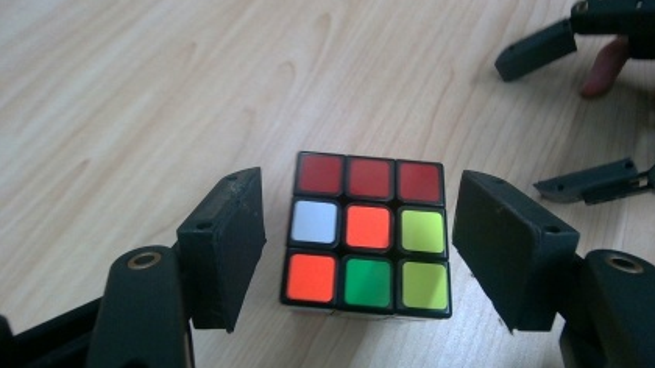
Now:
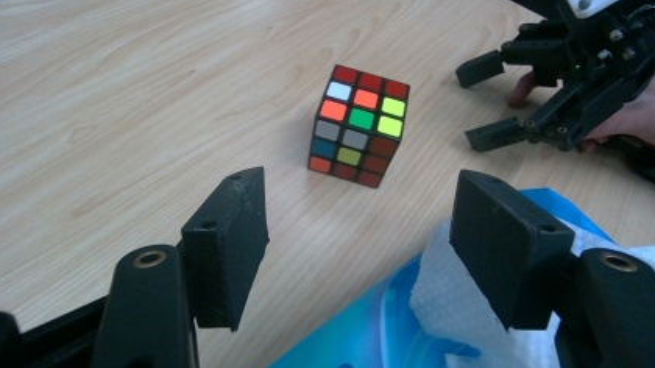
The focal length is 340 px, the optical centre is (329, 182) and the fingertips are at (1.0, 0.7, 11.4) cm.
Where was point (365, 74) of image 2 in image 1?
[357, 158]
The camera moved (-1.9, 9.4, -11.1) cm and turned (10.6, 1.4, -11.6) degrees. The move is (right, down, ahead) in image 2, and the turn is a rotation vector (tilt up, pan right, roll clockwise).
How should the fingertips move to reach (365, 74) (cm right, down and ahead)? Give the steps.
Match in image 1: (357, 158)
Lens distortion: small
Corrected for the turn = (357, 158) rotated by (-10.6, -1.4, 11.6) degrees = (347, 226)
Disparity in y = 226 - 74 = 152 px
Pixels from centre = 226 - 182 = 44 px
Depth = (focal length × move down - pixels from centre × move ahead) / disparity = (340 × 9.4 - 44 × (-11.1)) / 152 = (3196 - (-488.4)) / 152 = 3684.4 / 152 = 24.2 cm
Right of the camera = (x - centre x) × depth / focal length = (365 - 329) × 24.2 / 340 = 2.6 cm
Down from the camera = (y - centre y) × depth / focal length = (74 - 182) × 24.2 / 340 = -7.7 cm
Offset = (right, down, depth) - fingertips = (2.6, -7.7, 24.2) - (1.0, 0.7, 11.4) = (1.6, -8.4, 12.8) cm
Is that point where the fingertips would close? no
